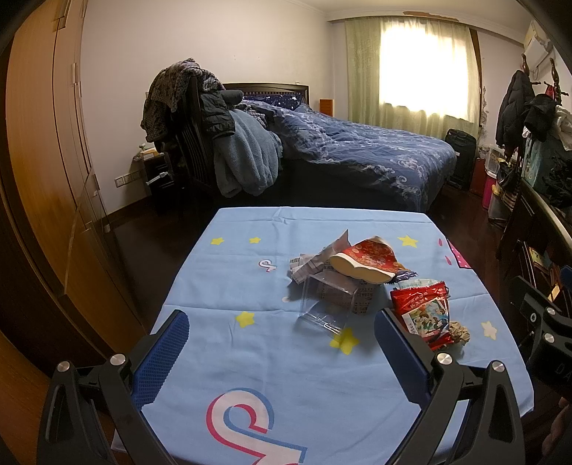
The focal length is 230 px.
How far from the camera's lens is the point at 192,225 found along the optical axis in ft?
5.241

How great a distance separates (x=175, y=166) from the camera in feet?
4.069

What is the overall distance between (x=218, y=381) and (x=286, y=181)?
98.1cm

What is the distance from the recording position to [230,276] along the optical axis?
0.364 metres

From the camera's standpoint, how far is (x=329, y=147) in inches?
38.01

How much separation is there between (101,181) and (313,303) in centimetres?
219.3

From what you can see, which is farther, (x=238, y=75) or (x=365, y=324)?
(x=238, y=75)

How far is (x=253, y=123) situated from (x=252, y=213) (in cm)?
55.2

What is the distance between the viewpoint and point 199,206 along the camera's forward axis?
1094 millimetres

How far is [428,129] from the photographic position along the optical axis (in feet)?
8.193

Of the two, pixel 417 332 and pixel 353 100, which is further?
pixel 353 100

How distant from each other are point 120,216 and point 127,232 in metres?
0.346

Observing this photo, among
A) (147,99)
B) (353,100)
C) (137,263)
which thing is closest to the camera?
(147,99)

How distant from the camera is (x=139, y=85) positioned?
4.766ft

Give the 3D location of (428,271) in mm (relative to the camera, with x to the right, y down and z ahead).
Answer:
(268, 68, 357)

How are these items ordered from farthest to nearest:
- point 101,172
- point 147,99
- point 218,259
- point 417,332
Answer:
1. point 101,172
2. point 147,99
3. point 218,259
4. point 417,332

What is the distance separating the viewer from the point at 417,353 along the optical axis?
0.214 ft

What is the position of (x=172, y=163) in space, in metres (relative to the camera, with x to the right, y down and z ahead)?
(-0.690, -0.434, 1.212)

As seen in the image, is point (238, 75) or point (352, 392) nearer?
point (352, 392)

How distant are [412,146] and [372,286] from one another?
3.781 feet

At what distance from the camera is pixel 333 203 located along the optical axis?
0.958 metres

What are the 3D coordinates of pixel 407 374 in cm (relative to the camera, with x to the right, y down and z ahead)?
(4.8, 5.4, 6.6)

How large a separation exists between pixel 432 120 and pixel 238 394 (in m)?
3.523
